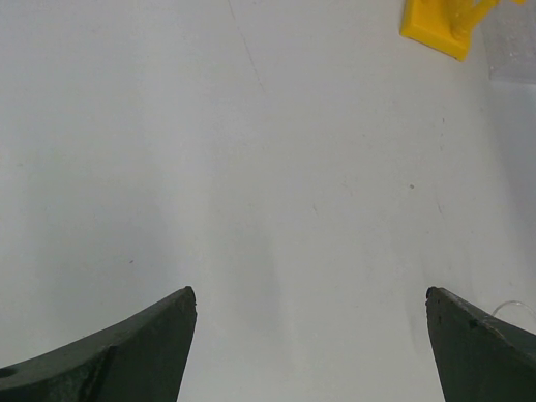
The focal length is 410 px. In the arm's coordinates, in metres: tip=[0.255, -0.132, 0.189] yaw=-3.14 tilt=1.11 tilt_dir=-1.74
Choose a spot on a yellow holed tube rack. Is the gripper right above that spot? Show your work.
Yellow holed tube rack: pixel (440, 23)
Going straight down, the gripper lands at: (238, 315)
Error right in the image ≈ 0.192 m
Error up in the image ≈ 0.298 m
Image right, in the arm's axes = (cos(yaw), sin(yaw)) = (cos(-3.14), sin(-3.14)) = (-1.000, -0.002)
Image up, in the arm's axes = (-sin(yaw), cos(yaw)) = (0.002, -1.000)
Move = error right × image right + error up × image up = 0.192 × (-1.000, -0.002) + 0.298 × (0.002, -1.000) = (-0.191, -0.298) m
Goal = tip + move = (0.255, -0.132) + (-0.191, -0.298) = (0.064, -0.430) m
Length of the move = √((-0.191)² + (-0.298)²) = 0.354 m
Lined up (within 0.02 m)? 0.354 ≥ 0.02, so no
